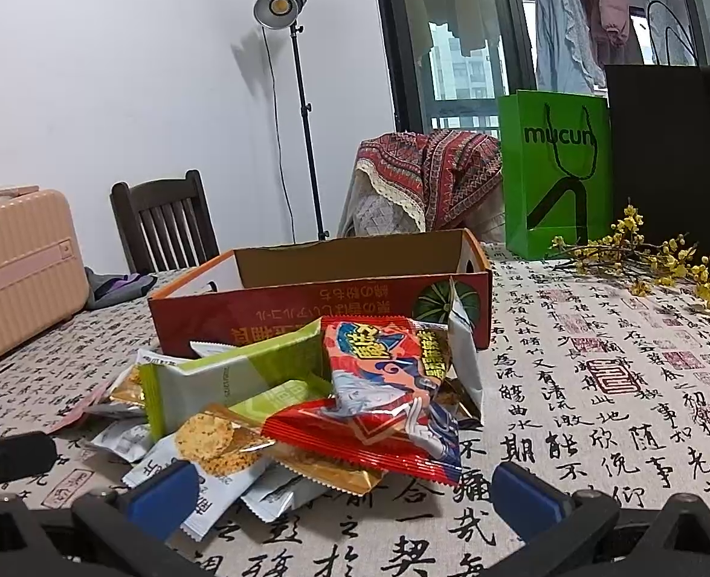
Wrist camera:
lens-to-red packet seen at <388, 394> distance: 0.7 ft
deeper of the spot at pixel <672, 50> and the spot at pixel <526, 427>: The spot at pixel <672, 50>
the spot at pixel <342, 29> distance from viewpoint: 6.1 ft
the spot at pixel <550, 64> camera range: 7.6 ft
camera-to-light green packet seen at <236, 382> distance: 1.0 ft
